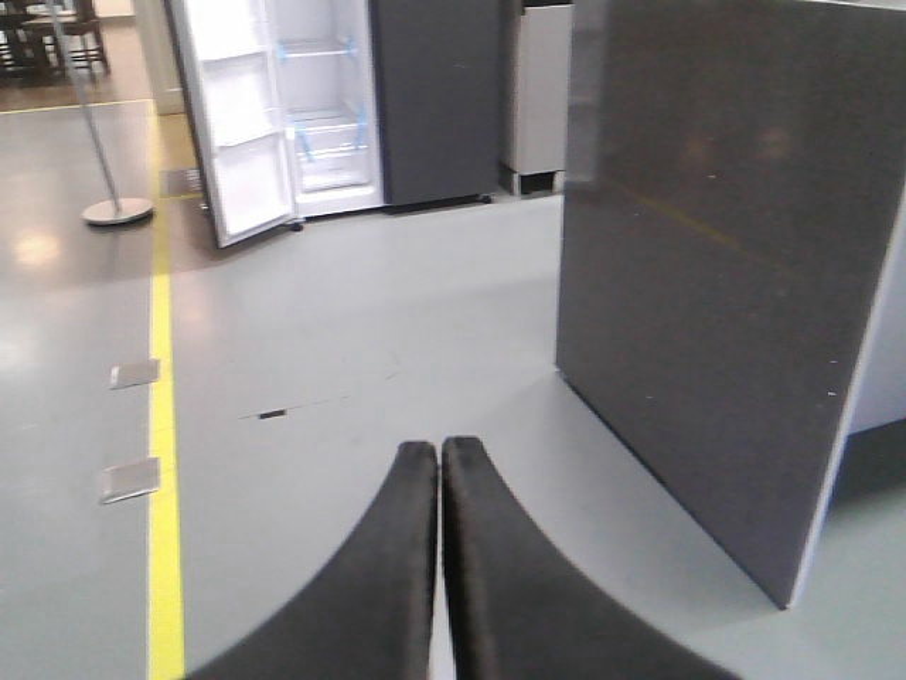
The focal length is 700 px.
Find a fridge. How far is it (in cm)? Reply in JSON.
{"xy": [247, 63], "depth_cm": 231.3}
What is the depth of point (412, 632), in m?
0.07
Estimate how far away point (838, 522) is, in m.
1.31
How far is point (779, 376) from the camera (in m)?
1.06
